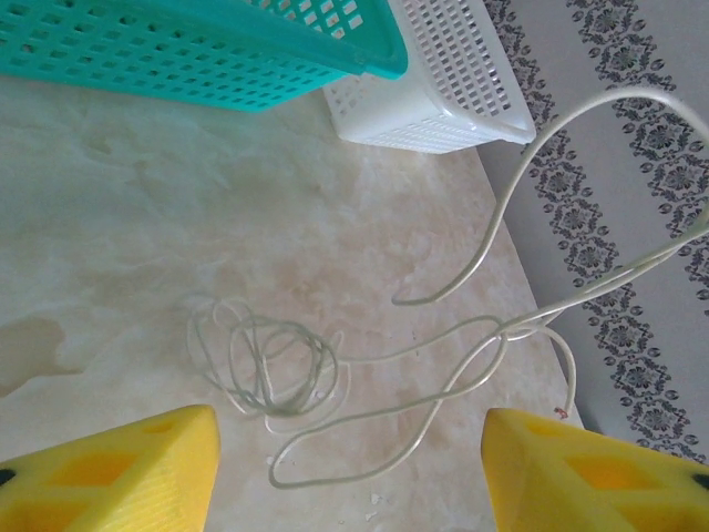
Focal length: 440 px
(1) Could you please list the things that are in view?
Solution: Two baskets, a cord, a marbled surface, patterned material and yellow gripper fingers.
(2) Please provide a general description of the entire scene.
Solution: A pale, marbled surface holds a loosely tangled, light-coloured cord, with a teal perforated basket and a white perforated basket near the top. A grey patterned material with dark ornamental bands is visible on the right. Two yellow gripper fingers extend into view from the lower corners.
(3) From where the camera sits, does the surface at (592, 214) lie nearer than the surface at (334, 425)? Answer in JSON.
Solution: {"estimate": false}
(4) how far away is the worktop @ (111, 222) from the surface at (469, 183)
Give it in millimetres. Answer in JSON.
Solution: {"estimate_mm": 463}
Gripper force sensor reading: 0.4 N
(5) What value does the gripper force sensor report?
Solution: The gripper force sensor reports 0.4 N.
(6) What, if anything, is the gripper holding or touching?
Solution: The gripper does not appear to be holding anything.
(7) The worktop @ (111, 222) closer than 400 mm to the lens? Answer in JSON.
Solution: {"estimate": true}
